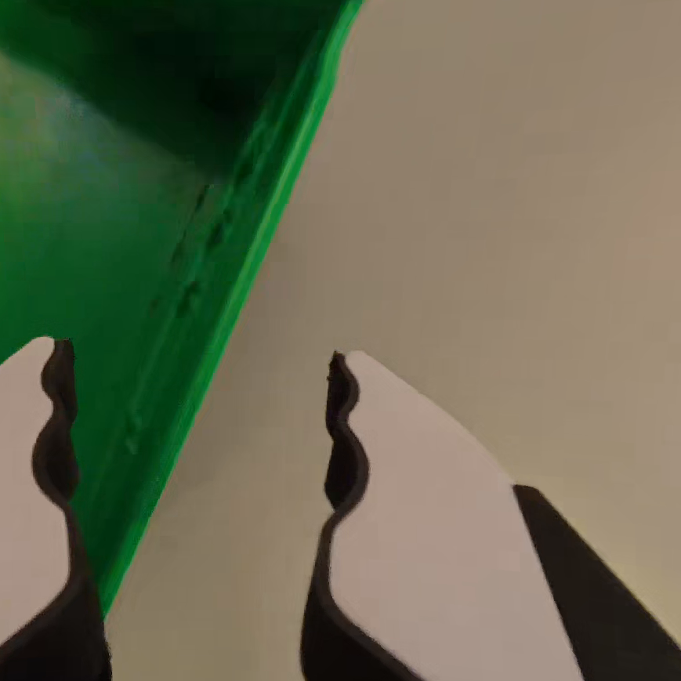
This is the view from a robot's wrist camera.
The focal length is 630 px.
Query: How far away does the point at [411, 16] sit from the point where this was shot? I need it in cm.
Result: 30.0 centimetres.
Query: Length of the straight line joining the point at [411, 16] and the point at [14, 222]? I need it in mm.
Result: 191 millimetres.
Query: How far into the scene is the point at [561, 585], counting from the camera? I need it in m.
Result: 0.081 metres.
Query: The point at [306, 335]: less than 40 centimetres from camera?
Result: Yes.
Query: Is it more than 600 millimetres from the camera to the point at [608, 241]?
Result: No.
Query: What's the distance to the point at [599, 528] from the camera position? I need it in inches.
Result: 13.3 inches.
